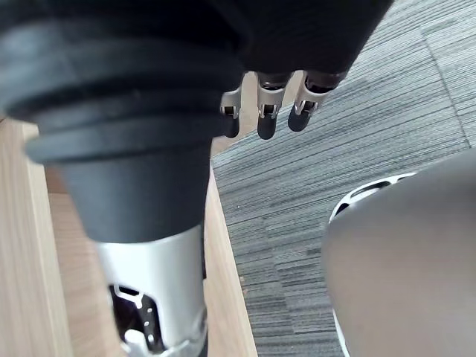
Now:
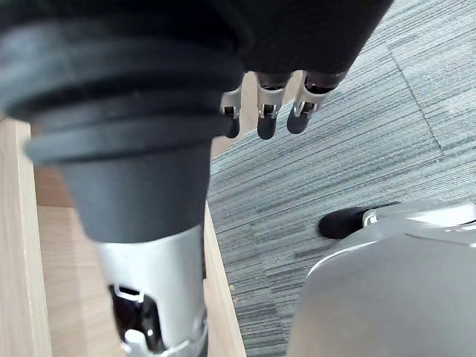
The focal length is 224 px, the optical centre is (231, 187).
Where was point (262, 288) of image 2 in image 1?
[272, 282]
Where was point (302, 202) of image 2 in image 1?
[318, 198]
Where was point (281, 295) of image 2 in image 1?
[291, 289]
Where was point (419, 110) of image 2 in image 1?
[452, 106]
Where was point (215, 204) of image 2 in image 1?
[226, 195]
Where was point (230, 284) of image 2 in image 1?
[240, 275]
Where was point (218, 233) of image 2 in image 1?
[229, 225]
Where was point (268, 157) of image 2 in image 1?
[283, 148]
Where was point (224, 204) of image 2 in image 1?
[236, 195]
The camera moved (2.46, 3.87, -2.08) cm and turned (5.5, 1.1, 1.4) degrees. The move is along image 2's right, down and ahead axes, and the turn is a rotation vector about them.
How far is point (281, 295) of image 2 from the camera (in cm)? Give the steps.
In image 1: (291, 289)
Lens distortion: small
With the camera's turn undone = (291, 289) rotated by (-5.5, -1.1, -1.4) degrees = (292, 314)
Parallax in y = 314 - 295 = 19 px
Pixels from centre = 314 - 187 = 127 px
Depth = (focal length * move down - pixels from centre * move ahead) / parallax = (224 * 3.87 - 127 * (-2.08)) / 19 = (866.88 - (-264.16)) / 19 = 1131.04 / 19 = 59.5 cm
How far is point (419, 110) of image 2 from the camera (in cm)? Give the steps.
In image 1: (452, 106)
Lens distortion: too large to triangulate
Depth ~ 52.0 cm
